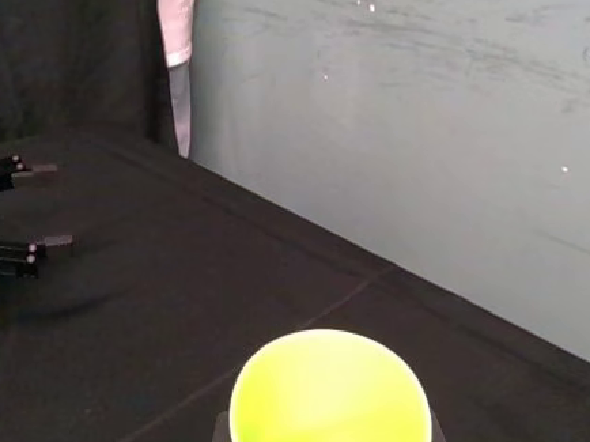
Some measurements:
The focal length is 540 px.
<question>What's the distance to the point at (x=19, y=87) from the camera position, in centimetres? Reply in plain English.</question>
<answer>The camera sees the point at (x=19, y=87) at a depth of 77.6 cm.</answer>
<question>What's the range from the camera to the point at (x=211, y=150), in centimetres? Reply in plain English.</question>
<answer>The point at (x=211, y=150) appears at a camera distance of 119.4 cm.</answer>
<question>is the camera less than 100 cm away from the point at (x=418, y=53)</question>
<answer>Yes.</answer>
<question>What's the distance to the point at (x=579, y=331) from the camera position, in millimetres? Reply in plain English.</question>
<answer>Looking through the camera, the point at (x=579, y=331) is about 671 mm away.</answer>
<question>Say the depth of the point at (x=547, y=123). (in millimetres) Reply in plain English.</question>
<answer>The distance between the lens and the point at (x=547, y=123) is 636 mm.</answer>
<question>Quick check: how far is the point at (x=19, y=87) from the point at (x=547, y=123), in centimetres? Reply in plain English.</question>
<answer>Straight-line distance, the point at (x=19, y=87) to the point at (x=547, y=123): 70.6 cm.</answer>
